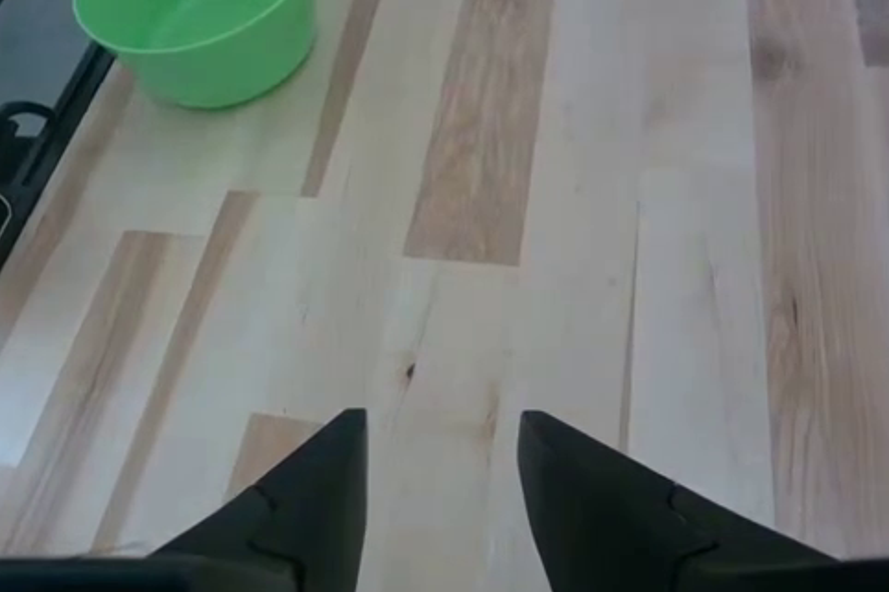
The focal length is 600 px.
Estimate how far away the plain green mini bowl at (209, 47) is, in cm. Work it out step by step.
True size ~ 9.1 cm
Edge pixels: (109, 51), (308, 51)
Size in the image = 308 - 109 = 199 px
Distance = focal length * true size / size in the image = 600 * 9.1 / 199 = 27.4 cm
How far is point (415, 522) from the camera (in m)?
0.20
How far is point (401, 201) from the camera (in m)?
0.26
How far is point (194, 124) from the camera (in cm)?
30.0
